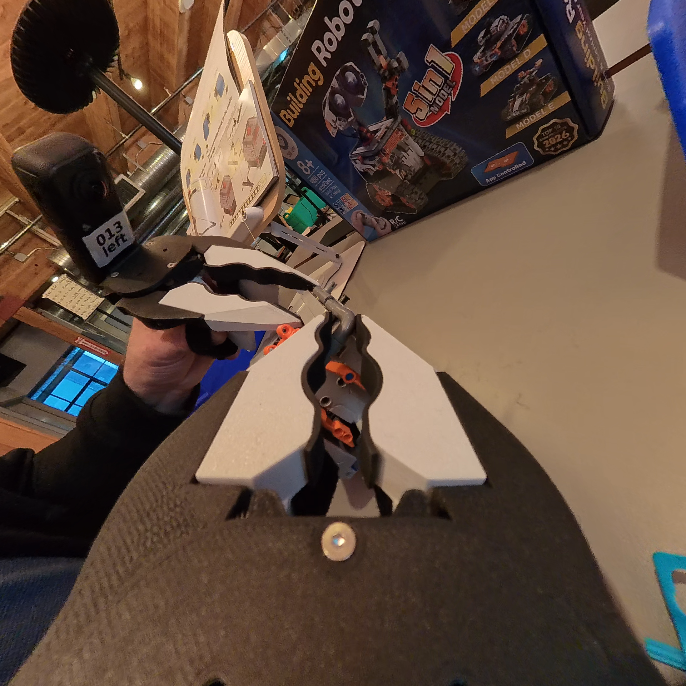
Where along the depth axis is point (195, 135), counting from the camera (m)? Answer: ~0.497m.
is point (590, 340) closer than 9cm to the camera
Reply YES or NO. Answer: NO.
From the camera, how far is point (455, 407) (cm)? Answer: ~8.1cm.
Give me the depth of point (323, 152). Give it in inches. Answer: ~14.6in.
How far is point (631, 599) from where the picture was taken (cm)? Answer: ~9.7cm.
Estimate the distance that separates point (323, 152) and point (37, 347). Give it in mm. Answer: ~6765mm.
